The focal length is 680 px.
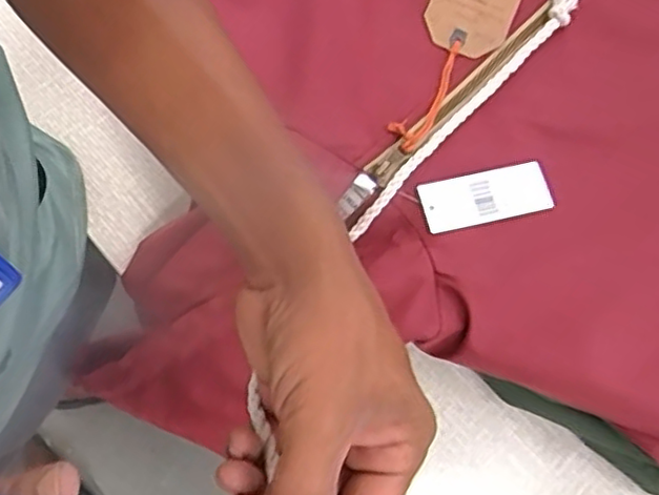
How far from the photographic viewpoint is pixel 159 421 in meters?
0.48

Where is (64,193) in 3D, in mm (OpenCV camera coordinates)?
(-181, -37, 443)

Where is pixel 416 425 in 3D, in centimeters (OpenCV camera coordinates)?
(3.3, 7.0, 27.9)

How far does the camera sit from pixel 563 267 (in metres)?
0.43

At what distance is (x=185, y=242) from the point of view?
0.46m

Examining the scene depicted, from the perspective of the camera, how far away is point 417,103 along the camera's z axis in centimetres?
46.1

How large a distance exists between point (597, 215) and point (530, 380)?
0.11 meters

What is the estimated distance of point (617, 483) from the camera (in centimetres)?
49.7

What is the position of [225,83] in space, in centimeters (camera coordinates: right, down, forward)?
(-4.5, -7.0, 28.2)

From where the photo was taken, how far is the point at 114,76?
290 mm

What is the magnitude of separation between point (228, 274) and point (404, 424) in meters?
0.19

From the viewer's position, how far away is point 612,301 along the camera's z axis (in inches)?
16.79

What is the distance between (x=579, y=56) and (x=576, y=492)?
0.978 feet

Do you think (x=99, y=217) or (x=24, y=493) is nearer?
(x=24, y=493)

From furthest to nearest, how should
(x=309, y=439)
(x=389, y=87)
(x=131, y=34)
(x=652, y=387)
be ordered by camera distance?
1. (x=389, y=87)
2. (x=652, y=387)
3. (x=131, y=34)
4. (x=309, y=439)

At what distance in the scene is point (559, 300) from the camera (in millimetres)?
420

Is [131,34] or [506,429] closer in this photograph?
[131,34]

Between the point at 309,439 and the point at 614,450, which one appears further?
the point at 614,450

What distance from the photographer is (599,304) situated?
16.72 inches

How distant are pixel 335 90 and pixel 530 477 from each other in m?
0.30

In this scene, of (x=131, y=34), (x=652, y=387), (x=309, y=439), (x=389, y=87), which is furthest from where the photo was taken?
(x=389, y=87)

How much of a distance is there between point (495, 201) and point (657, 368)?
0.429 ft

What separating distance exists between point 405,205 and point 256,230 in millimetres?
181
